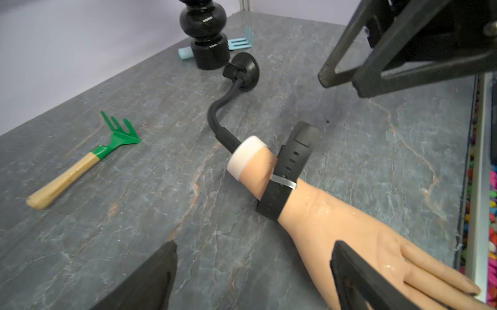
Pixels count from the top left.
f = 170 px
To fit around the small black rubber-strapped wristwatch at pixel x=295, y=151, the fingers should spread 2.1 centimeters.
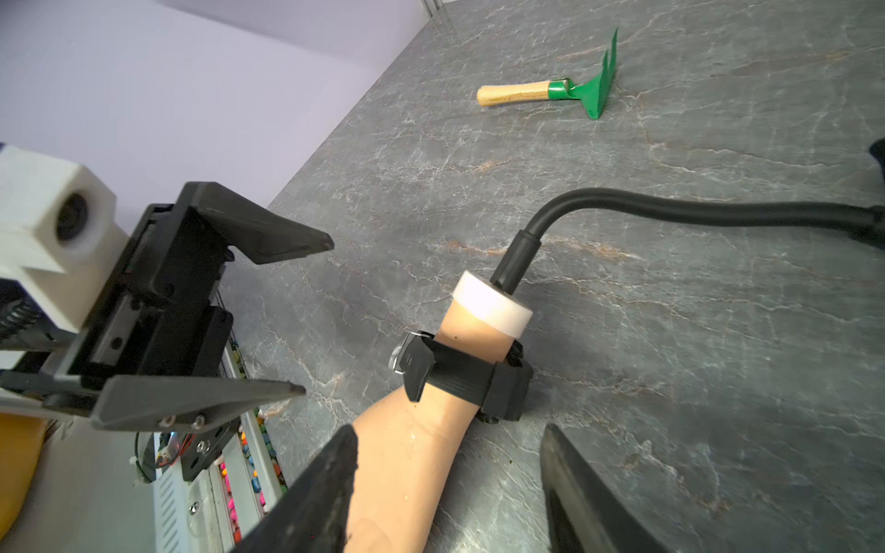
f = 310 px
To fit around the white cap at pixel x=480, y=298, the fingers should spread 1.9 centimeters.
